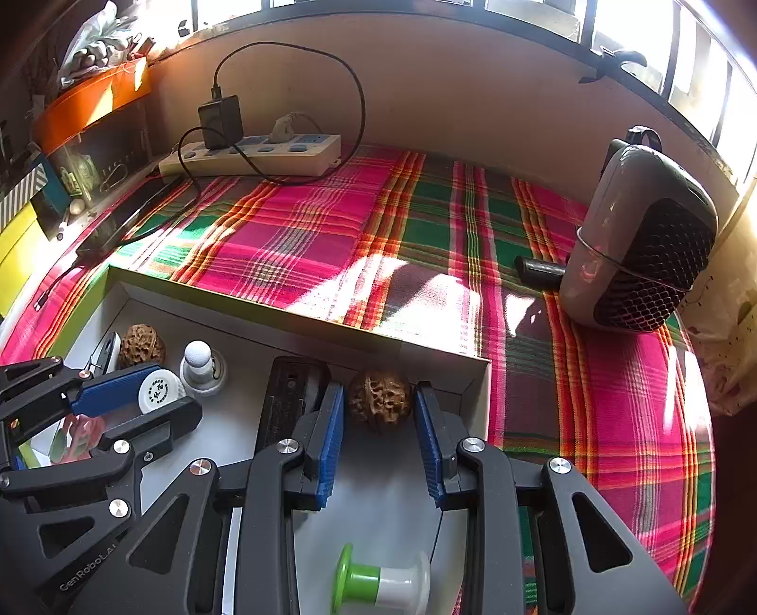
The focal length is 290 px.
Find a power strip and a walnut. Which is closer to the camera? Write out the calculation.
Power strip: pixel (306, 154), depth ≈ 25.6 cm
Walnut: pixel (379, 396), depth ≈ 11.1 cm
Compare the depths: 11.1 < 25.6
Answer: walnut
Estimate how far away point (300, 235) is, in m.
0.21
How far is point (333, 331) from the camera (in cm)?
12.0
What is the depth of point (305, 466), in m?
0.07
